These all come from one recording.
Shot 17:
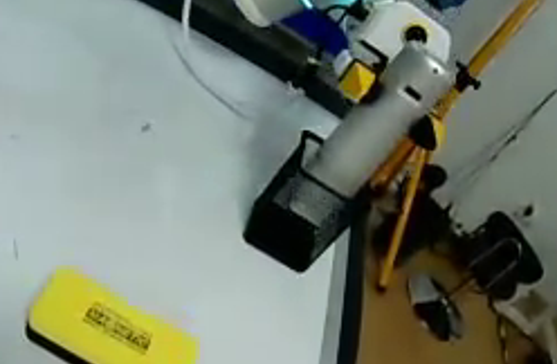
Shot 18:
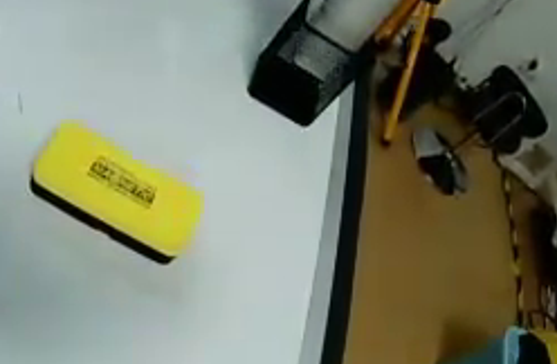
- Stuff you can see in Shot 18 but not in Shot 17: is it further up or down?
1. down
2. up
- 1
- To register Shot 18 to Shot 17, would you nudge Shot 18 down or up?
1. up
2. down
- 2
